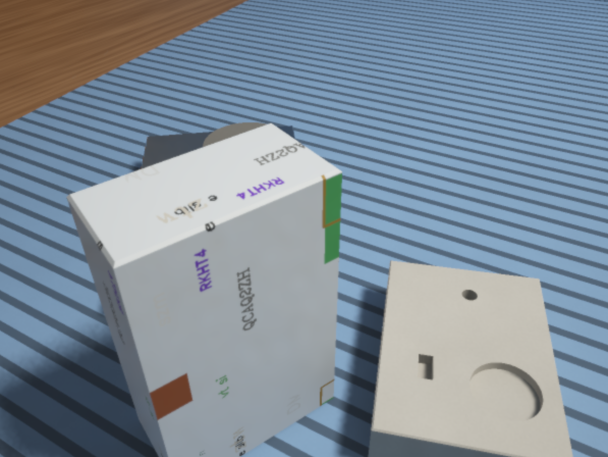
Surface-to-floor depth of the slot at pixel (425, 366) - 0.4 centimetres
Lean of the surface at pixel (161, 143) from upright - 90 deg
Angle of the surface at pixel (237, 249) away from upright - 0 deg
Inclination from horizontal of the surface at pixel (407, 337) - 0 deg
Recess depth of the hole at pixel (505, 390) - 0.3 centimetres
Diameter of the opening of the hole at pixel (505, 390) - 2.1 centimetres
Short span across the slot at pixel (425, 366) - 0.5 centimetres
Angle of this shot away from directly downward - 51 deg
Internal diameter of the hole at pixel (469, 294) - 0.5 centimetres
